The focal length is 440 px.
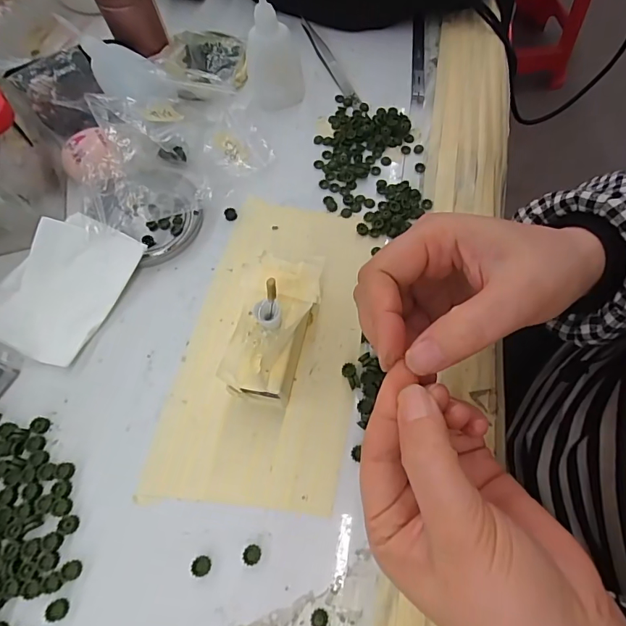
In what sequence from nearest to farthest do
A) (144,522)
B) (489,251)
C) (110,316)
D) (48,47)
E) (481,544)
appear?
1. (481,544)
2. (489,251)
3. (144,522)
4. (110,316)
5. (48,47)

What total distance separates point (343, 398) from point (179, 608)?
128 millimetres

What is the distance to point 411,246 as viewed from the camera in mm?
194

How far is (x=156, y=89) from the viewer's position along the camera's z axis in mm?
339

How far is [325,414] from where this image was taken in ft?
0.89

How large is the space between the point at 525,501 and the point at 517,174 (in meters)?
1.33

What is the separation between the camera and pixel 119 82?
1.128ft

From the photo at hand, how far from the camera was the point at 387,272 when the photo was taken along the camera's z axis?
0.19 metres

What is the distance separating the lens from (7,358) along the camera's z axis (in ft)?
0.98

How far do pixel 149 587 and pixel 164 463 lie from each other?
0.06 metres

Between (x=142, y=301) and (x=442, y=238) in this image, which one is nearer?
(x=442, y=238)

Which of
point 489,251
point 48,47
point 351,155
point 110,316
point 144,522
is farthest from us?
point 48,47

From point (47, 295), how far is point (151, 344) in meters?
0.07

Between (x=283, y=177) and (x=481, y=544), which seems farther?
(x=283, y=177)

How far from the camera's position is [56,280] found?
300 mm

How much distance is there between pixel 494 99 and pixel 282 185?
21.0 cm

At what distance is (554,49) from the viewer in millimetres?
1267

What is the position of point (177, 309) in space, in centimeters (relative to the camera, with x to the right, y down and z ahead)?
(-8.7, -0.4, 30.2)

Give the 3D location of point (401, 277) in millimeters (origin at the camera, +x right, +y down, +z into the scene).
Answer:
(41, -17, 194)

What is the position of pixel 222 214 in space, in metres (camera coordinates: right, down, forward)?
(-0.064, -0.073, 0.322)

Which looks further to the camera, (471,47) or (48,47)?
(48,47)

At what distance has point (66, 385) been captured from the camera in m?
0.29

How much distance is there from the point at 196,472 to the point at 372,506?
112 mm
